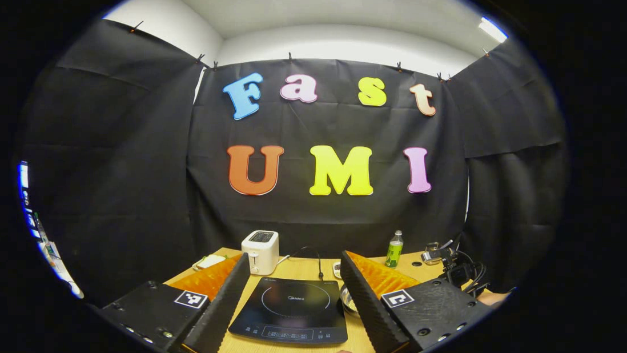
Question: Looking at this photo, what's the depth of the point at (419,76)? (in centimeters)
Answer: About 98.5 cm

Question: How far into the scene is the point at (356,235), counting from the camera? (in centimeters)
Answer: About 91.2 cm

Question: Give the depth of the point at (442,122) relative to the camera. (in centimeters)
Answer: About 91.7 cm

